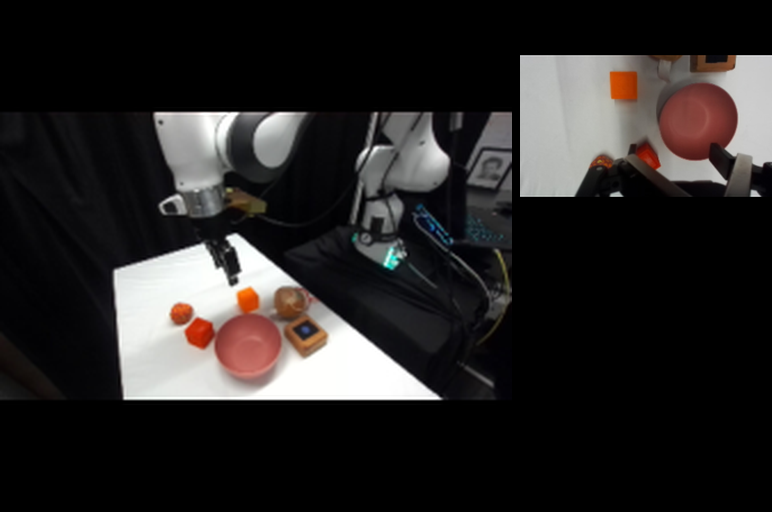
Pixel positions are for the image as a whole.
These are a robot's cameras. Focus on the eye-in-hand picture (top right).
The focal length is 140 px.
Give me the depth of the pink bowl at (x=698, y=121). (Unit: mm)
356
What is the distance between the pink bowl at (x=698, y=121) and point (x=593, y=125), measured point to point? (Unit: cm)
27.1
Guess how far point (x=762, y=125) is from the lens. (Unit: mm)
373
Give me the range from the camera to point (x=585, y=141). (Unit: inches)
14.0
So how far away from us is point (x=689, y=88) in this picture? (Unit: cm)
29.6
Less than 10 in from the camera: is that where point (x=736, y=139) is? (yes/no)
no
